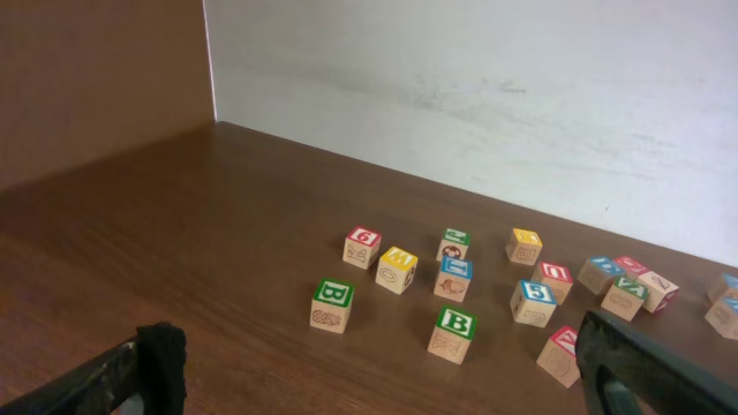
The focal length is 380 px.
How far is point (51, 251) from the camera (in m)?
0.353
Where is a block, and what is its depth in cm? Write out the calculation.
Position in the image: (452, 336)
Opposite edges: (444, 357), (462, 310)
Size in the image = √((462 − 444)² + (357 − 310)²) = 50 px
True size ≈ 4.1 cm
Distance from the camera = focal length × true size / size in the image = 380 × 4.1 / 50 = 31.2 cm
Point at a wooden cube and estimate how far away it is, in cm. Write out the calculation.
Position in the image: (532, 301)
Opposite edges: (529, 323), (537, 284)
Size in the image = √((537 − 529)² + (323 − 284)²) = 40 px
True size ≈ 3.9 cm
Distance from the camera = focal length × true size / size in the image = 380 × 3.9 / 40 = 37.0 cm
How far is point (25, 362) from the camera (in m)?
0.253
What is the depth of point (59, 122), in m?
0.484
